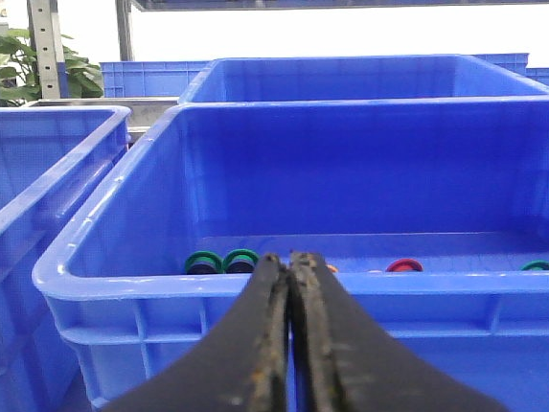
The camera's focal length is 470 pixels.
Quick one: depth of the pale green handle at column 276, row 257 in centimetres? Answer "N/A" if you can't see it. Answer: N/A
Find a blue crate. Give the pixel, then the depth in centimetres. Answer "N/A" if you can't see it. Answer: column 125, row 286, 21.5 cm
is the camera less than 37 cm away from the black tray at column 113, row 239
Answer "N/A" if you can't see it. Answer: N/A
